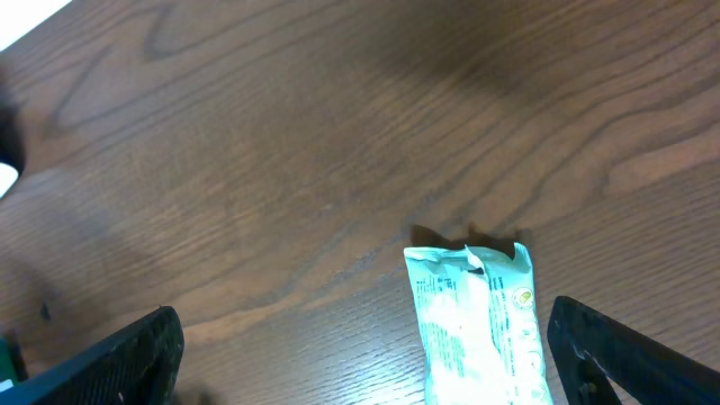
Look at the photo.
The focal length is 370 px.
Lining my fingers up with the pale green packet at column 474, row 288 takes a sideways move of 7 cm to the right.
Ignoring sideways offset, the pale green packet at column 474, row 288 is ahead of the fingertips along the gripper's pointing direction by 11 cm.
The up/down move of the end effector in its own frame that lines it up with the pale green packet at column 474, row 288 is 7 cm down.
